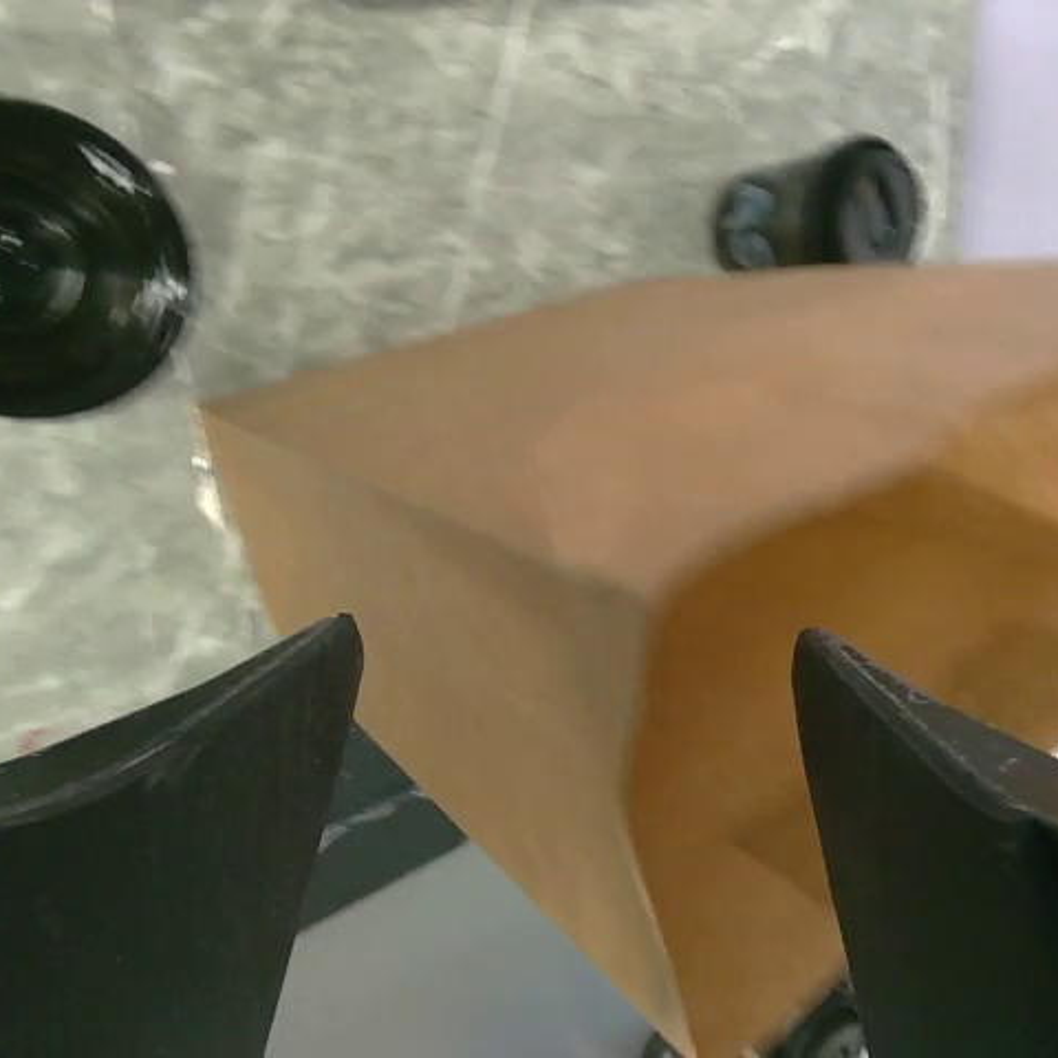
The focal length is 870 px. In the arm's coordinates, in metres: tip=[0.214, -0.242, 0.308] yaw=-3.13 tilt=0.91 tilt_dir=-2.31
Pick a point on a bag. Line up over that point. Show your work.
Bag: pixel (583, 512)
Going straight down, the gripper lands at: (143, 434)
Gap right in the picture ≈ 0.024 m
Gap up in the picture ≈ 0.014 m (measured in the arm's xy plane; from this camera angle, the point appears below the landing spot)
Picture right, in the arm's axes = (cos(yaw), sin(yaw)) = (cos(-3.13), sin(-3.13)) = (-1.000, -0.012)
Picture up, in the arm's axes = (-sin(yaw), cos(yaw)) = (0.012, -1.000)
Move = gap right × picture right + gap up × picture up = 0.024 × (-1.000, -0.012) + 0.014 × (0.012, -1.000) = (-0.024, -0.014) m
Goal = tip + move = (0.214, -0.242) + (-0.024, -0.014) = (0.190, -0.256) m
Length of the move = √((-0.024)² + (-0.014)²) = 0.028 m
Lined up already (within 0.02 m)? 0.028 ≥ 0.02, so no
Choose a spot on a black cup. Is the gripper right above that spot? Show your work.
Black cup: pixel (49, 281)
Going straight down, the gripper lands at: (143, 434)
Gap right in the picture ≈ -0.027 m
Gap up in the picture ≈ 0.062 m
Picture right, in the arm's axes = (cos(yaw), sin(yaw)) = (cos(-3.13), sin(-3.13)) = (-1.000, -0.012)
Picture up, in the arm's axes = (-sin(yaw), cos(yaw)) = (0.012, -1.000)
Move = gap right × picture right + gap up × picture up = -0.027 × (-1.000, -0.012) + 0.062 × (0.012, -1.000) = (0.028, -0.062) m
Goal = tip + move = (0.214, -0.242) + (0.028, -0.062) = (0.242, -0.304) m
Length of the move = √(0.028² + (-0.062)²) = 0.068 m
Lined up (within 0.02 m)? 0.068 ≥ 0.02, so no
